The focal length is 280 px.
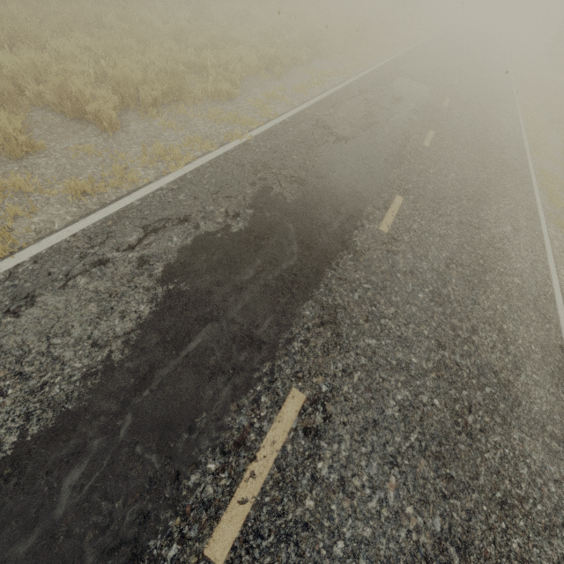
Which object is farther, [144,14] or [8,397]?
[144,14]

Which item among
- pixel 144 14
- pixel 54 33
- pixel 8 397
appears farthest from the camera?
pixel 144 14

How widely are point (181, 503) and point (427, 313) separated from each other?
385 cm

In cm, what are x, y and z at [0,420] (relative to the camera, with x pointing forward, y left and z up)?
(238, 238, -117)

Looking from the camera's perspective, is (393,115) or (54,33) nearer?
(54,33)

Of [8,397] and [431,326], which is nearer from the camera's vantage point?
[8,397]

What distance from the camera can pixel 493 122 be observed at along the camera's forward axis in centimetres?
1199

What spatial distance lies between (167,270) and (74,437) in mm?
1959

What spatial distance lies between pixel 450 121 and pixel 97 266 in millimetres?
12447

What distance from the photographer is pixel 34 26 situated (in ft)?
23.5

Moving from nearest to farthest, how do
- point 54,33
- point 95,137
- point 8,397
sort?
point 8,397 → point 95,137 → point 54,33

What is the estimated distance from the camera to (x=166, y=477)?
7.83 ft

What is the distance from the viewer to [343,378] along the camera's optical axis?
10.8 feet

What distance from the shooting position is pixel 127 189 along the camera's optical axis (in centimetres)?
466

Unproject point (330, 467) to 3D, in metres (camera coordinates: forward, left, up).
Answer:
(2.72, -0.47, -1.79)

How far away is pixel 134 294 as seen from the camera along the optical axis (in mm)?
3361

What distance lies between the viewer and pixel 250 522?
7.66 ft

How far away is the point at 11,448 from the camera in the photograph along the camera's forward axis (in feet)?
7.50

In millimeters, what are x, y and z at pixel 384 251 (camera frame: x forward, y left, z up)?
(4902, -1785, 529)

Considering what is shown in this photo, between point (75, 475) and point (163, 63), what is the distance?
8942 mm

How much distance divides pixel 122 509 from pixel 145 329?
1583mm

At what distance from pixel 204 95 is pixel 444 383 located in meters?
8.31

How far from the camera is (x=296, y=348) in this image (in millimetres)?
3387
